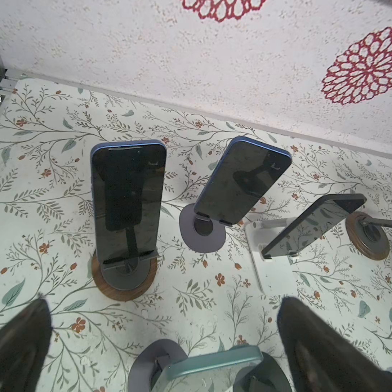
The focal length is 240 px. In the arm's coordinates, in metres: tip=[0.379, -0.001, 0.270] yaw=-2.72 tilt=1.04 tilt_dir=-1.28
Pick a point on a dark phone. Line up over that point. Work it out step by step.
Dark phone: pixel (128, 199)
Going straight down, the gripper lands at: (120, 330)
Gap right in the image: about -0.013 m, after correcting for the viewing angle (in raw pixels, the point is right of the landing spot)
Gap up in the image: about 0.103 m
Image right, in the arm's axes = (cos(yaw), sin(yaw)) = (cos(-2.72), sin(-2.72)) = (-0.912, -0.409)
Image up, in the arm's axes = (-sin(yaw), cos(yaw)) = (0.409, -0.912)
Move = gap right * image right + gap up * image up = -0.013 * (-0.912, -0.409) + 0.103 * (0.409, -0.912) = (0.054, -0.089) m
Goal = tip + move = (0.379, -0.001) + (0.054, -0.089) = (0.433, -0.090) m
Distance to move = sqrt(0.054^2 + (-0.089)^2) = 0.104 m
Already lined up (within 0.02 m)? 0.104 >= 0.02, so no
